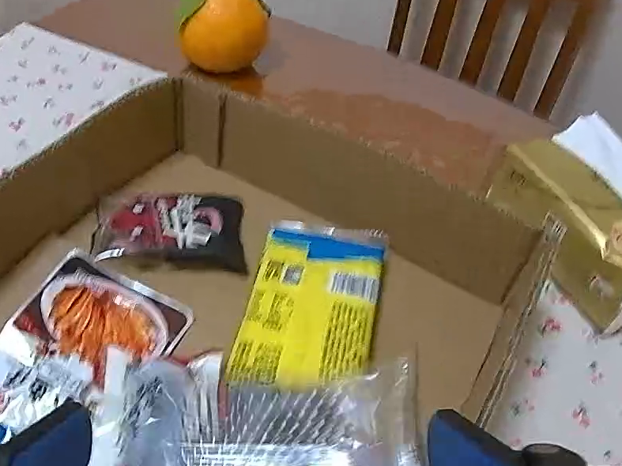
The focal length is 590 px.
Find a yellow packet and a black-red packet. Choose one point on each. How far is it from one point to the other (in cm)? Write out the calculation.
Yellow packet: pixel (309, 312), depth ≈ 29.1 cm
Black-red packet: pixel (174, 229), depth ≈ 32.3 cm
Offset in the image plane ≈ 8.4 cm
Depth offset = 32.3 - 29.1 = 3.2 cm
Distance = sqrt(offset in the image plane^2 + depth offset^2) = sqrt(8.4^2 + 3.2^2) = 9.0 cm
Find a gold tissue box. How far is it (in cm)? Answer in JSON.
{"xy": [589, 229], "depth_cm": 32.2}
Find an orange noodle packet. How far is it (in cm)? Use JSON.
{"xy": [99, 321], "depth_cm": 28.9}
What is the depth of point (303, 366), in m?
0.27
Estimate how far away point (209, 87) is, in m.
0.36
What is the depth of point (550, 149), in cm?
36.9
